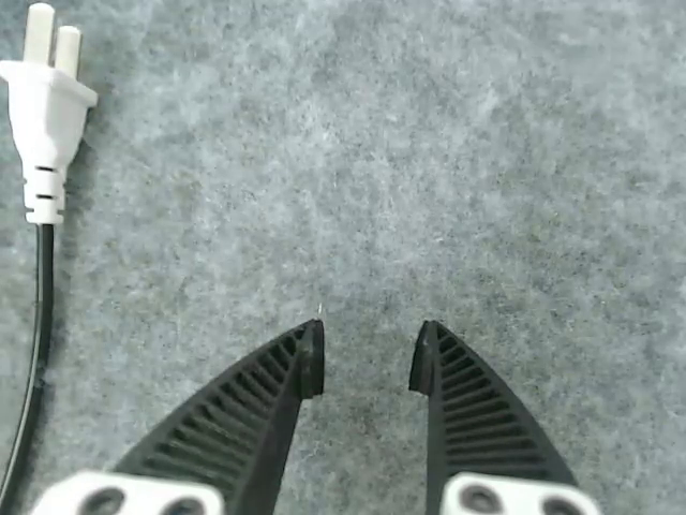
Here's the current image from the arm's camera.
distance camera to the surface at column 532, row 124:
149 millimetres.
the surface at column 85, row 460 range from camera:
127 millimetres.
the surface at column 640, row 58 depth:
155 millimetres.
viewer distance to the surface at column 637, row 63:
154 millimetres.
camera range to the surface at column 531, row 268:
144 millimetres.
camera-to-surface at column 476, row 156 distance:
146 millimetres.
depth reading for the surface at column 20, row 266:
130 millimetres.
